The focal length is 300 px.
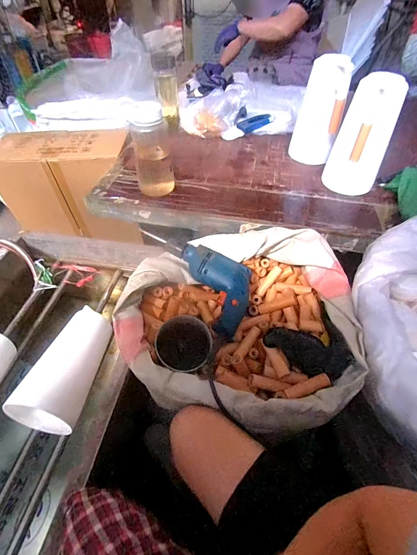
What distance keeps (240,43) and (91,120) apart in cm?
116.5

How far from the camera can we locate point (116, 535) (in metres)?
0.384

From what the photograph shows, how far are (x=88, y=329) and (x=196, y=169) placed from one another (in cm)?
52.2

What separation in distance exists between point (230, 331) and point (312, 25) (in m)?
1.713

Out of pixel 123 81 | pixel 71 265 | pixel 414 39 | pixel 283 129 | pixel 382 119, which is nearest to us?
pixel 382 119

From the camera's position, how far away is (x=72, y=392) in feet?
1.881

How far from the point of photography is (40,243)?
0.858 m

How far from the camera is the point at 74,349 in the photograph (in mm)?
607

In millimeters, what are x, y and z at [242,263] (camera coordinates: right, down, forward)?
(77, -31, 673)

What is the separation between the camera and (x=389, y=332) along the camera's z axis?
519mm

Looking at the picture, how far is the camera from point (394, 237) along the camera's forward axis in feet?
1.927

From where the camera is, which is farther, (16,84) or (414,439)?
(16,84)

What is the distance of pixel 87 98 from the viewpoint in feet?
3.590

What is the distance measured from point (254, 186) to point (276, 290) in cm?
30.9

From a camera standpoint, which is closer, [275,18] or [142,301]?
[142,301]

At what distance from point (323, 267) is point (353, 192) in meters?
0.301

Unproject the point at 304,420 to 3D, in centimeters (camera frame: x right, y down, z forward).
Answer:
(15.5, 23.0, 47.7)

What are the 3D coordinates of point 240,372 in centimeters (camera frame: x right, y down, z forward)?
(5.8, 17.3, 53.7)

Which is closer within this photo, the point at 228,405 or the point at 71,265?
the point at 228,405

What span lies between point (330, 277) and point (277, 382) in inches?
9.55

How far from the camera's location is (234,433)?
0.466 meters

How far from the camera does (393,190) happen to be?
774mm

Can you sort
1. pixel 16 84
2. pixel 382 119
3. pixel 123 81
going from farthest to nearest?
pixel 123 81 > pixel 16 84 > pixel 382 119
